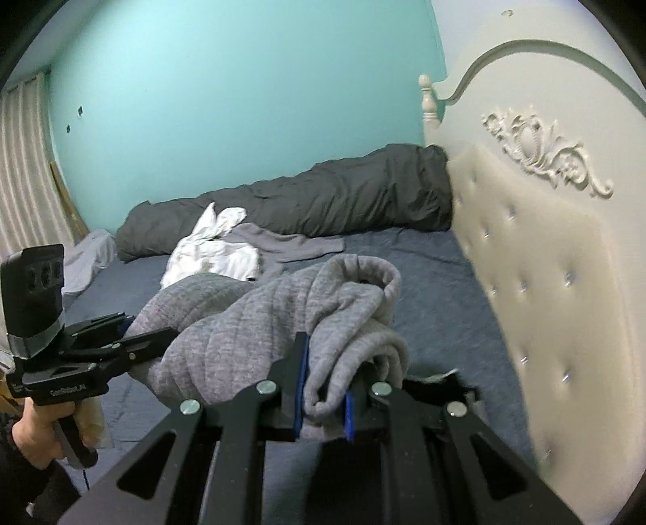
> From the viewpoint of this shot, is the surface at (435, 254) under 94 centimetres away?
yes
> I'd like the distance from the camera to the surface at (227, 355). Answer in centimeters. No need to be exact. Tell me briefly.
Maybe 11 centimetres.
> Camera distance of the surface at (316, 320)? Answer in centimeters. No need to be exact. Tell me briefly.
Approximately 11 centimetres.
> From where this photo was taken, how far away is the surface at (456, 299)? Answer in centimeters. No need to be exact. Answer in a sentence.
The depth is 54 centimetres.
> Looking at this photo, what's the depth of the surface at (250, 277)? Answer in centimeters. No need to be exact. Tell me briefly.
Estimated at 78 centimetres.
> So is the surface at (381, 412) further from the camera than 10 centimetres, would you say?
no
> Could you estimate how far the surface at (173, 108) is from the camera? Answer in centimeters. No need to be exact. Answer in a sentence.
I'd say 87 centimetres.
